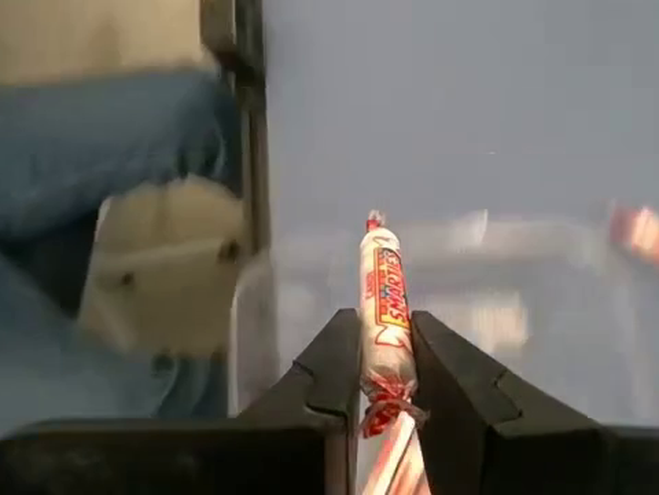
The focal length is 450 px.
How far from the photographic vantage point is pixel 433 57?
0.301 meters

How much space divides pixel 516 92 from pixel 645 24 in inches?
3.51

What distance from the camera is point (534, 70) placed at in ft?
0.925

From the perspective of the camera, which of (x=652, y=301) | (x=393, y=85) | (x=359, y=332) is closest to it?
(x=359, y=332)

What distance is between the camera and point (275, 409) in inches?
2.37

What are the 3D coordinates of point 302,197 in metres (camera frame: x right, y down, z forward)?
(-0.018, -0.034, 0.305)

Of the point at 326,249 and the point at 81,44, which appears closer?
the point at 326,249

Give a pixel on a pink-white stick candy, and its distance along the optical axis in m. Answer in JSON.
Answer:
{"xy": [383, 281], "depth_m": 0.115}

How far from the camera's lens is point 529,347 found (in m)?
0.252

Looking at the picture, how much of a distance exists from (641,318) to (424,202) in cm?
14.0

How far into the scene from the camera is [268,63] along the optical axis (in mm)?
332

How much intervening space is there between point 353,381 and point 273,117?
0.281 m

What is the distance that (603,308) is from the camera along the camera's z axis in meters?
0.247

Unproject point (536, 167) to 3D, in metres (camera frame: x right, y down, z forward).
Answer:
(0.128, -0.050, 0.270)

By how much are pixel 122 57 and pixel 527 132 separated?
1482mm

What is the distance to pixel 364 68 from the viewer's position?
0.312 meters

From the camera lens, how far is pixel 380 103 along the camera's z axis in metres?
0.304

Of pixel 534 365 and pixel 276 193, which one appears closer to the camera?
pixel 534 365
